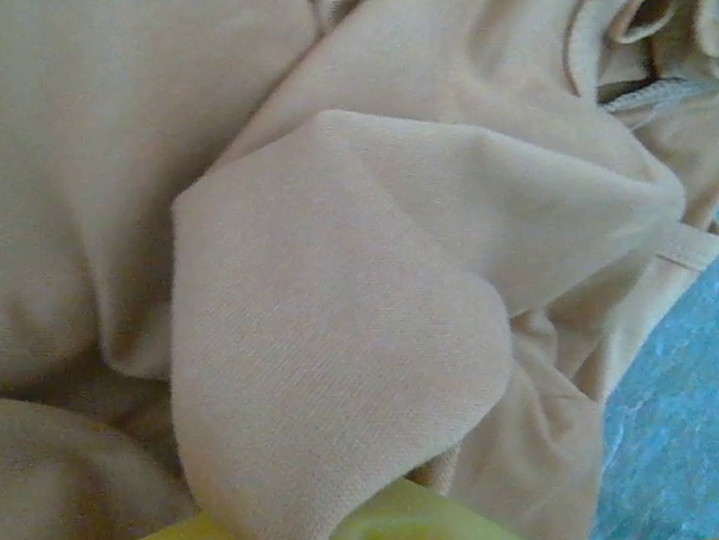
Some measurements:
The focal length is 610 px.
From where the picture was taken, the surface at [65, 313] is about 12 cm away.
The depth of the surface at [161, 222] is 13 cm.
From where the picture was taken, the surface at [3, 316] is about 11 cm away.
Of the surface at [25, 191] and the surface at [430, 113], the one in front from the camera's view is the surface at [25, 191].
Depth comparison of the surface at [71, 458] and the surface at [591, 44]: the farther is the surface at [591, 44].
